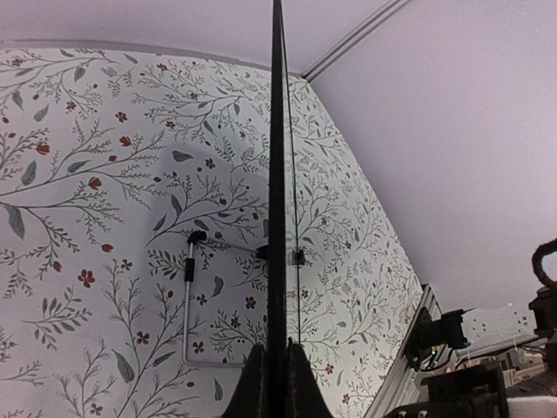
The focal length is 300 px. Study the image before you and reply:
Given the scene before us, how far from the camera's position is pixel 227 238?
0.380 m

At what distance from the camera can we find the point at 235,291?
35.1cm

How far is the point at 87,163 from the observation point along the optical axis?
28.5 centimetres

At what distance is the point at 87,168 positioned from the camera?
0.930 feet

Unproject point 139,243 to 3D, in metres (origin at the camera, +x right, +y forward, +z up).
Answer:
(-0.146, 0.294, -0.041)

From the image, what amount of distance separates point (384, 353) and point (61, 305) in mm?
532

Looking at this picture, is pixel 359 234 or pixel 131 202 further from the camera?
pixel 359 234

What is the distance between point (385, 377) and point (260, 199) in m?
0.405

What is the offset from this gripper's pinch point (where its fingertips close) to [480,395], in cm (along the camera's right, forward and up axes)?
(10.2, 0.8, -4.3)

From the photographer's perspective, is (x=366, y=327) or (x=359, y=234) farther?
(x=359, y=234)

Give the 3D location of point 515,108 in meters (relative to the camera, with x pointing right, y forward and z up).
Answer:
(0.587, 0.536, 0.236)

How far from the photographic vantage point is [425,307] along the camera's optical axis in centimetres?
68.8

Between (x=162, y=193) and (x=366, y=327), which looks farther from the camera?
(x=366, y=327)

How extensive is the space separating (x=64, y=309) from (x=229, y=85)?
1.550 ft

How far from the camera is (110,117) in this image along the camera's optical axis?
12.99 inches

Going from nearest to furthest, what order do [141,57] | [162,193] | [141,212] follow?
[141,212]
[162,193]
[141,57]

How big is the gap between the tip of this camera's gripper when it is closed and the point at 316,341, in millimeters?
345

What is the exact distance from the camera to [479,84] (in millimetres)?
582

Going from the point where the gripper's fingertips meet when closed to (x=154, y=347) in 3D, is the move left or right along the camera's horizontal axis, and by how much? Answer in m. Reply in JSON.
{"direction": "left", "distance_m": 0.120}

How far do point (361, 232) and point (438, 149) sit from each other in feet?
1.059

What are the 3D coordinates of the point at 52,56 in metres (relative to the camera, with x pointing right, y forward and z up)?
(-0.307, 0.293, 0.205)

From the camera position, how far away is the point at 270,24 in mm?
562

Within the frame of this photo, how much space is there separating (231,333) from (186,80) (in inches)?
15.74

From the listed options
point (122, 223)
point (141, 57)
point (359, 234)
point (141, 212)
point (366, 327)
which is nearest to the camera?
point (122, 223)

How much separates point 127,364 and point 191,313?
3.60 inches

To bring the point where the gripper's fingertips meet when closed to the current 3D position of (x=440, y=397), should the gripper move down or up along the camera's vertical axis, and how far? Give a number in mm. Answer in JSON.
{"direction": "down", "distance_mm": 55}

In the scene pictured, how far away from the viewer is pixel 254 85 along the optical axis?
0.604 m
